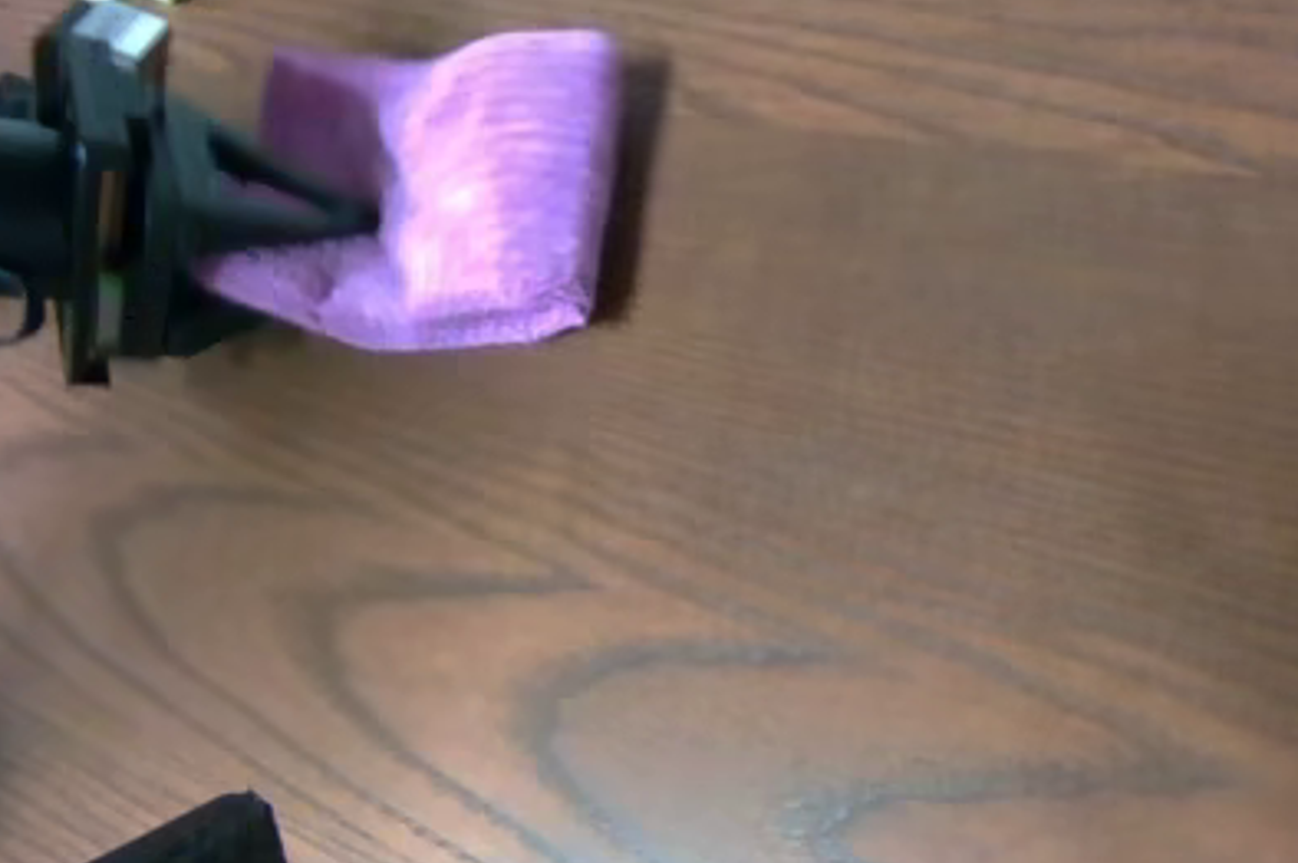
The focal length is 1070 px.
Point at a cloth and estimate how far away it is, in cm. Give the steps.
Location: (476, 133)
Edge pixels: (406, 62), (421, 348)
Span in pixels = sqrt((421 - 406)^2 + (348 - 62)^2) = 286 px
Physical span: about 10.7 cm
Distance from the camera = focal length * physical span / span in pixels = 1070 * 10.7 / 286 = 40.0 cm
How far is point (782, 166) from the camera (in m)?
0.377
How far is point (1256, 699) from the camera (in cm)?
27.1
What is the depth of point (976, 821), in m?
0.279
